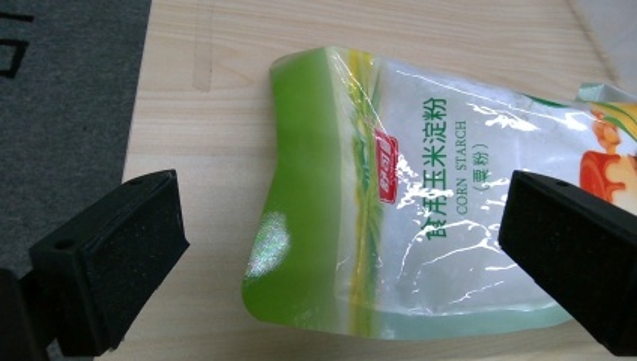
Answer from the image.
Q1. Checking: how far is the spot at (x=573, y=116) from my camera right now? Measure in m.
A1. Maybe 0.155 meters.

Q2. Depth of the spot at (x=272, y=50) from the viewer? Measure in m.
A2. 0.204 meters.

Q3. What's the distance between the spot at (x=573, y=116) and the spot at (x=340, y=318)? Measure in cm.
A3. I'd say 14.4 centimeters.

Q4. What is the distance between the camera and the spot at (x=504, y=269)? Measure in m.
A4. Depth: 0.148 meters.

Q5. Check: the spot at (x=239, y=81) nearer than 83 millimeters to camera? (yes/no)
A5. No

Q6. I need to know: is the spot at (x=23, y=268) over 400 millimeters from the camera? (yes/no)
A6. Yes

